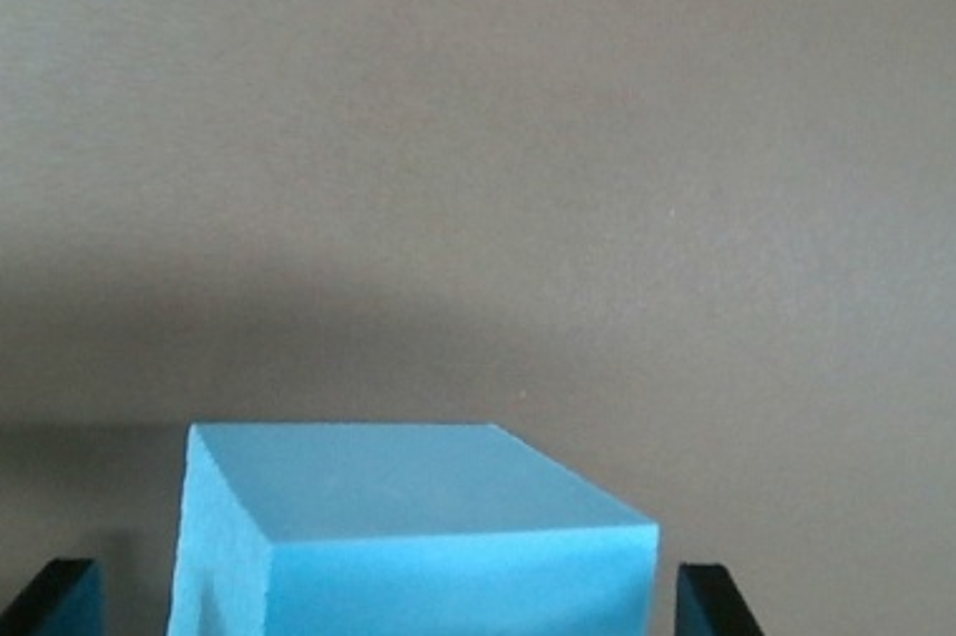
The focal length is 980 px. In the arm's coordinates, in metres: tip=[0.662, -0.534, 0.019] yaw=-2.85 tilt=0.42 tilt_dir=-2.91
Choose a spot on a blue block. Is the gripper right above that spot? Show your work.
Blue block: pixel (408, 622)
Spot straight below the gripper: (391, 582)
Gap right in the picture ≈ -0.010 m
Gap up in the picture ≈ 0.012 m (measured parallel to the ground, though from here the point appears below the landing spot)
Picture right, in the arm's axes = (cos(yaw), sin(yaw)) = (cos(-2.85), sin(-2.85)) = (-0.958, -0.287)
Picture up, in the arm's axes = (-sin(yaw), cos(yaw)) = (0.287, -0.958)
Move = gap right · picture right + gap up · picture up = -0.010 · (-0.958, -0.287) + 0.012 · (0.287, -0.958) = (0.013, -0.009) m
New position = tip + move = (0.662, -0.534) + (0.013, -0.009) = (0.675, -0.543) m
Distance to move = √(0.013² + (-0.009)²) = 0.016 m
Lined up (within 0.02 m)? 0.016 < 0.02, so yes
